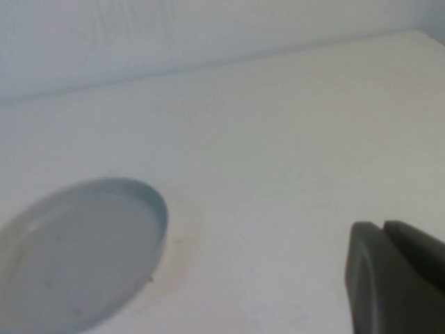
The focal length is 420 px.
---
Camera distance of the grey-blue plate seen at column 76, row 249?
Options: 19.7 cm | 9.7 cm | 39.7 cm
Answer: 39.7 cm
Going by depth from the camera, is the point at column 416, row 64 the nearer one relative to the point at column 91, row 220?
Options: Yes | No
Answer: No
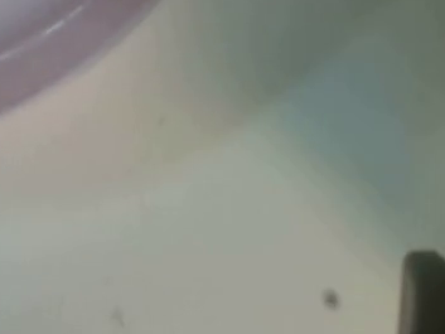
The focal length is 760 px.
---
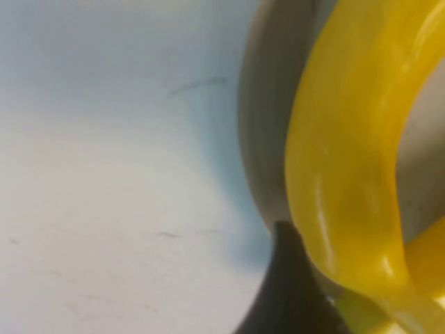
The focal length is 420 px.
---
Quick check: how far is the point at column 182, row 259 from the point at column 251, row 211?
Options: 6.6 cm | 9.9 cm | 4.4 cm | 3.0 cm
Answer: 4.4 cm
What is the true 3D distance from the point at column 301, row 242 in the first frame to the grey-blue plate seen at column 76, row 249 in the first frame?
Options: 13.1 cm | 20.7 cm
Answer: 20.7 cm
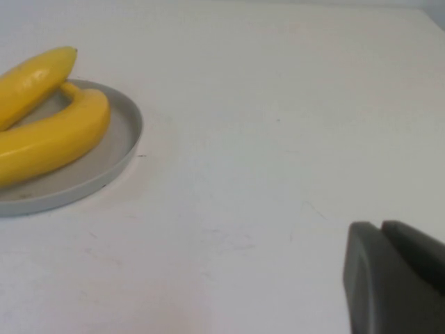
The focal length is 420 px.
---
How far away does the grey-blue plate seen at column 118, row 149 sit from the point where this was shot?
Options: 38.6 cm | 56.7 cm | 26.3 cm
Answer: 38.6 cm
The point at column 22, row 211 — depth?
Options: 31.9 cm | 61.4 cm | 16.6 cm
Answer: 31.9 cm
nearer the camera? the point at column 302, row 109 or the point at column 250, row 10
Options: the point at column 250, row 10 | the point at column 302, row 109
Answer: the point at column 302, row 109
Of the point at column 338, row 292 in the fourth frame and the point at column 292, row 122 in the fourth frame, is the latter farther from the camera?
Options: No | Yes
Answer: Yes
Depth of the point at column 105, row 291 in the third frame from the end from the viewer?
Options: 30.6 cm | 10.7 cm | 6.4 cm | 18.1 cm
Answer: 18.1 cm
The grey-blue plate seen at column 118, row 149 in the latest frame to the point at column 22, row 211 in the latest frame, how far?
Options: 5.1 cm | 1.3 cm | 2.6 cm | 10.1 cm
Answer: 10.1 cm
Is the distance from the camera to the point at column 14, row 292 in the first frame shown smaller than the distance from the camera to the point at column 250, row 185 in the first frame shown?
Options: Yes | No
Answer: Yes
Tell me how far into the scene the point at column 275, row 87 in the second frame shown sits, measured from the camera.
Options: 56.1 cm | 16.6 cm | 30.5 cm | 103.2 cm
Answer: 16.6 cm
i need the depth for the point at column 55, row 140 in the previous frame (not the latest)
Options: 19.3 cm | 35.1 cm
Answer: 19.3 cm
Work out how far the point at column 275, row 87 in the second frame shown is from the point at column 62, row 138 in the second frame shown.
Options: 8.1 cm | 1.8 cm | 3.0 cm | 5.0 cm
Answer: 5.0 cm
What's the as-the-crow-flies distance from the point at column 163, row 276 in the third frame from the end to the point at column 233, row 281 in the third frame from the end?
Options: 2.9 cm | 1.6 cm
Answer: 1.6 cm
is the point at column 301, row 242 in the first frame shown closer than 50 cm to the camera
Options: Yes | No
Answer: Yes
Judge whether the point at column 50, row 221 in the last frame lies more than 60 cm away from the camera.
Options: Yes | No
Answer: No
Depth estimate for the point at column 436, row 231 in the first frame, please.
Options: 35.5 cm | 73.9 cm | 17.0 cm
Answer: 35.5 cm
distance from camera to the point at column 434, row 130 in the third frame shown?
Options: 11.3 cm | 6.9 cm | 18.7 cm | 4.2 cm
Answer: 18.7 cm
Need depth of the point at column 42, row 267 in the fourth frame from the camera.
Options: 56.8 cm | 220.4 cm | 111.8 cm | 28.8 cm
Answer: 28.8 cm
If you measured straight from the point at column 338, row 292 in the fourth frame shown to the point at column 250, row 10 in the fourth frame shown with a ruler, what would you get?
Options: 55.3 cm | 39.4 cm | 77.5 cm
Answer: 55.3 cm
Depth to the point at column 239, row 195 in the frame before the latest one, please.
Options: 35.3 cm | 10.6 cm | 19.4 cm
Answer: 19.4 cm
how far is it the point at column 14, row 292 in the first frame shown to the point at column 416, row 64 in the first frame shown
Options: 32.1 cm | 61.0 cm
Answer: 61.0 cm
